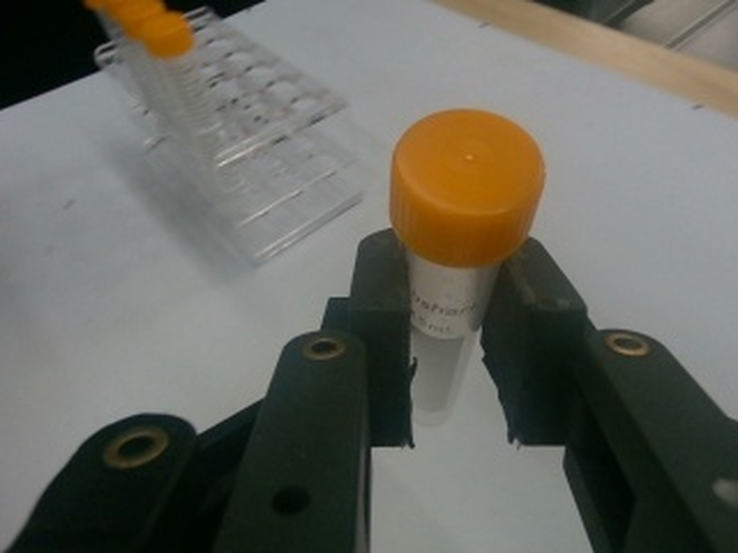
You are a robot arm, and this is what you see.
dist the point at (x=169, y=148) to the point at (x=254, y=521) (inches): 14.5
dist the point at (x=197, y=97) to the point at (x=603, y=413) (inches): 9.5
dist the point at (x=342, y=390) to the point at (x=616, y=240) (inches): 10.2
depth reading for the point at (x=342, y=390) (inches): 2.5
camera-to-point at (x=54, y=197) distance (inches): 13.8
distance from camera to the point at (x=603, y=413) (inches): 2.5
